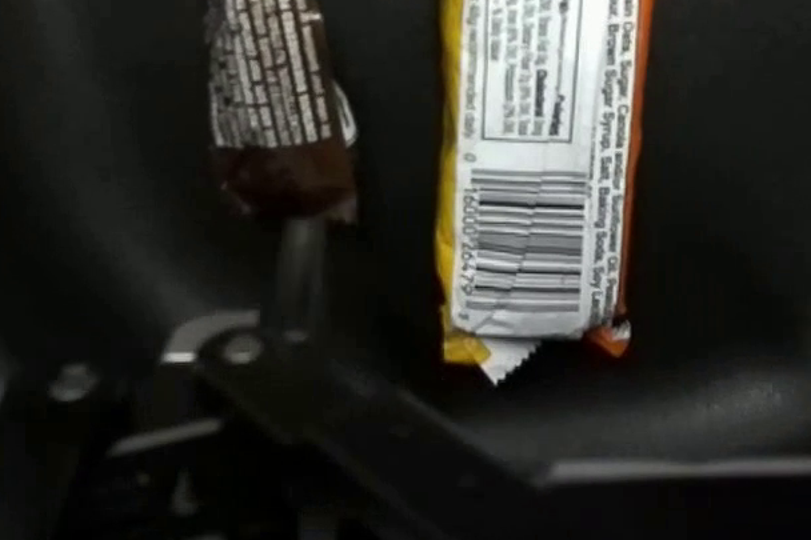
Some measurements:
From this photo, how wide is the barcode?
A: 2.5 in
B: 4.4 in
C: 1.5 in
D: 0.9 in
D
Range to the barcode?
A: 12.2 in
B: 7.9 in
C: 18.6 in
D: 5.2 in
B
